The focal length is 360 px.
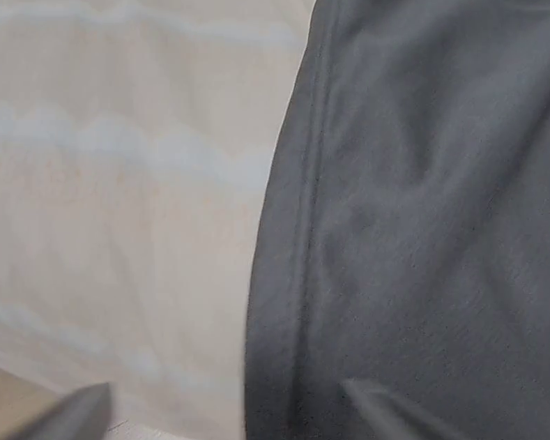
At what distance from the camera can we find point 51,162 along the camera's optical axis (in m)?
0.106

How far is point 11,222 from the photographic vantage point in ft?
0.323

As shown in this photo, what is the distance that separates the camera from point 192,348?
3.86 inches

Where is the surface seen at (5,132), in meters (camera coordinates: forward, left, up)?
(0.109, 0.099, 0.033)

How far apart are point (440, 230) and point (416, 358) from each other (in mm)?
39

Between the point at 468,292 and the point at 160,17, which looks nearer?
the point at 468,292

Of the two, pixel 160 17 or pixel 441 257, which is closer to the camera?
pixel 441 257

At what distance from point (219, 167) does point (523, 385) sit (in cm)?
12.0

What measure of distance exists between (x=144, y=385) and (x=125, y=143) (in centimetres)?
8.5

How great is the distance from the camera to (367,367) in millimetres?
98

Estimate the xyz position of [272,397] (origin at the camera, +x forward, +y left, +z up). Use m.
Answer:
(0.094, 0.000, -0.049)

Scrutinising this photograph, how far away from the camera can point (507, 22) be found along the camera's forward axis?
0.186 metres

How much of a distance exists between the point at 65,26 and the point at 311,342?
17.2 cm

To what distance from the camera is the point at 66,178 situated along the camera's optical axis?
10.5cm

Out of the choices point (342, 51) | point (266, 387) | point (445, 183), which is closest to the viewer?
point (266, 387)

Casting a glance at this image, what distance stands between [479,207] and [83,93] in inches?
5.79

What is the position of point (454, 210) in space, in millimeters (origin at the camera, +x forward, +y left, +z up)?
(113, -58, 3)

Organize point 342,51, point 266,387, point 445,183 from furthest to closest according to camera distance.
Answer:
point 342,51 → point 445,183 → point 266,387

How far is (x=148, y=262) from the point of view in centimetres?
10.0

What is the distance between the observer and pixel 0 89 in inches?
4.63

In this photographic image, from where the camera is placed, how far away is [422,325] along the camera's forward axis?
0.101m

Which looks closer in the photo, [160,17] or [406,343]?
[406,343]

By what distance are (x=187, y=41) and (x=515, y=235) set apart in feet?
0.481
